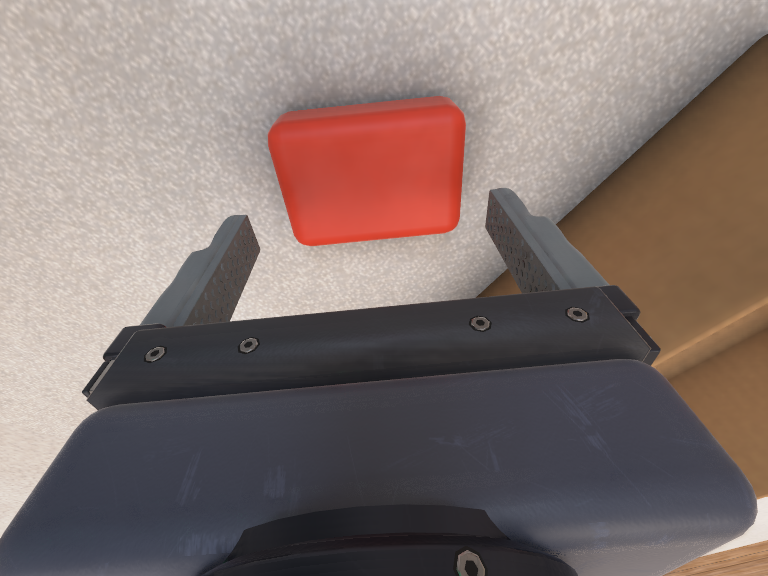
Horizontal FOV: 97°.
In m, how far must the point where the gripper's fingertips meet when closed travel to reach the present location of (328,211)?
0.03

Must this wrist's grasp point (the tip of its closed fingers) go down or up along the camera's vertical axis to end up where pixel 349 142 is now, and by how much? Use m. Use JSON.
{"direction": "up", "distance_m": 0.038}

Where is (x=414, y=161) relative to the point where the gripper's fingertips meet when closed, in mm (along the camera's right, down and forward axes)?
(22, -31, 8)

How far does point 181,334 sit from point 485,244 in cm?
21.0

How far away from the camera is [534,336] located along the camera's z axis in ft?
0.23

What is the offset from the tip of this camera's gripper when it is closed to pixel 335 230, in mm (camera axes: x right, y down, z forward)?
(-21, -1, 31)

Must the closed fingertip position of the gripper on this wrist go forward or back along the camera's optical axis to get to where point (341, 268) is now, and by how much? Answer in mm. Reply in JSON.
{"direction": "forward", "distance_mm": 91}

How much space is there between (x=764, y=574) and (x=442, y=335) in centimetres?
190.5

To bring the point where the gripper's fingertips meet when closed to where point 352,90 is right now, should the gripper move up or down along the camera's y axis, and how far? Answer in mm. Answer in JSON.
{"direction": "up", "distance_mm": 73}

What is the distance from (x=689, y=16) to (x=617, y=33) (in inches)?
1.35

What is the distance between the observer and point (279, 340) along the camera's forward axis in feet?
0.24

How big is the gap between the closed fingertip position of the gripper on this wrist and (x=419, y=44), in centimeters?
9.3

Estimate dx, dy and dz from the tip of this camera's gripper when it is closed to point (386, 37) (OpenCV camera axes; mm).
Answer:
(8, -91, 5)

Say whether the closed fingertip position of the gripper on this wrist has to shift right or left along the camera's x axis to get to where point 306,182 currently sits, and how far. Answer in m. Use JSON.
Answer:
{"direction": "left", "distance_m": 0.033}

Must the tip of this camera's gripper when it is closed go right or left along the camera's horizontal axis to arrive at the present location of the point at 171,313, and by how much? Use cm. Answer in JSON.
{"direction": "left", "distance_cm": 5.8}

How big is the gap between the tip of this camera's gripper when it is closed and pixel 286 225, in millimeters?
90

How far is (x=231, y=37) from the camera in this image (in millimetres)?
163

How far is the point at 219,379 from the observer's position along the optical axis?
0.07 metres

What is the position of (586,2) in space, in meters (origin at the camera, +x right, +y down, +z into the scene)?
(0.097, -0.137, 0.161)

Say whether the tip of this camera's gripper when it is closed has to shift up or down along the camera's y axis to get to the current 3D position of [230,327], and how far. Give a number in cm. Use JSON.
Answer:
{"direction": "down", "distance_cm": 4.1}
